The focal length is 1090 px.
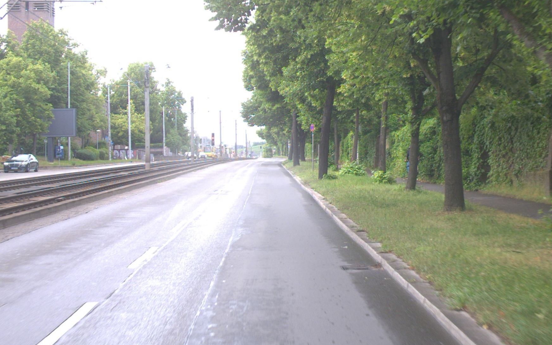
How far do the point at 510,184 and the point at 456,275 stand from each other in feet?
75.7

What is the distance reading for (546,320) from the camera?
819 cm

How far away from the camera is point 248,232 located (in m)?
19.5

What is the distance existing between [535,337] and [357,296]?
3.61 m

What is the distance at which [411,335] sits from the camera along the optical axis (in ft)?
29.0

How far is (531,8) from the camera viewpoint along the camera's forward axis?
1701 cm

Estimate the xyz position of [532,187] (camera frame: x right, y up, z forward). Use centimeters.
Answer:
(720, -42, 3051)

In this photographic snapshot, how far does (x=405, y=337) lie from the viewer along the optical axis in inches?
345

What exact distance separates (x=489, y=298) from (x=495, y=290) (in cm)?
48

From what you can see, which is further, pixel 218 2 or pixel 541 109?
pixel 541 109

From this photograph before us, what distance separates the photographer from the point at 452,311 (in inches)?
373

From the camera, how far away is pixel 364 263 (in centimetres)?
1441

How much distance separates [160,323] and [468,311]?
2663 mm

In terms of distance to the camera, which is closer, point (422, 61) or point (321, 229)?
point (321, 229)

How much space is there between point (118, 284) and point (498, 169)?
2519 cm

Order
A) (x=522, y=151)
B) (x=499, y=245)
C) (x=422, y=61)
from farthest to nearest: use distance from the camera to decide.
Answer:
(x=522, y=151) > (x=422, y=61) > (x=499, y=245)

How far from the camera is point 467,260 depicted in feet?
41.0

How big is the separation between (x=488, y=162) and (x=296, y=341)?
92.3 feet

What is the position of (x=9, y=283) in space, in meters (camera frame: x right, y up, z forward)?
(-2.90, -1.20, 11.82)

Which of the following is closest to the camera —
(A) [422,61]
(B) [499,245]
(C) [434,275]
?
(C) [434,275]

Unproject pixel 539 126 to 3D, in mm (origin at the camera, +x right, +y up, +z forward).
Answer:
(7167, 1253, 29504)

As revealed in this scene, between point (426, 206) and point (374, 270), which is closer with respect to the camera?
point (374, 270)

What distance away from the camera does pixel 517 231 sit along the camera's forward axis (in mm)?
16751
